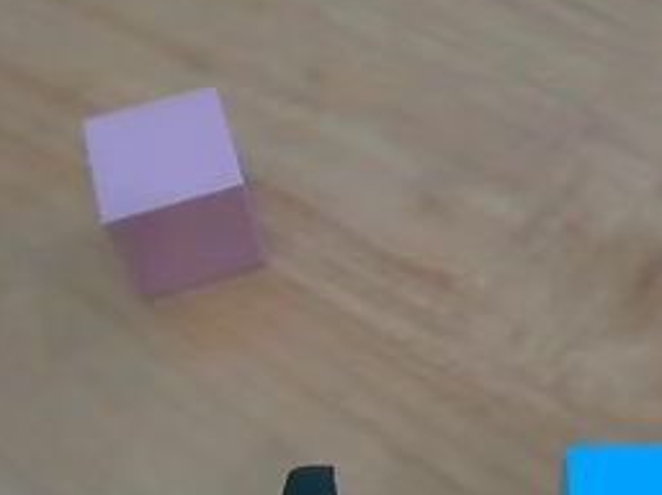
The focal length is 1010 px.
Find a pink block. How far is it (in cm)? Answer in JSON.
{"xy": [171, 197], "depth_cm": 20.8}
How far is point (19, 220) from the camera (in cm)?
24.2
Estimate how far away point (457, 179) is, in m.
0.249
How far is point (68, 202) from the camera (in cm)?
24.5
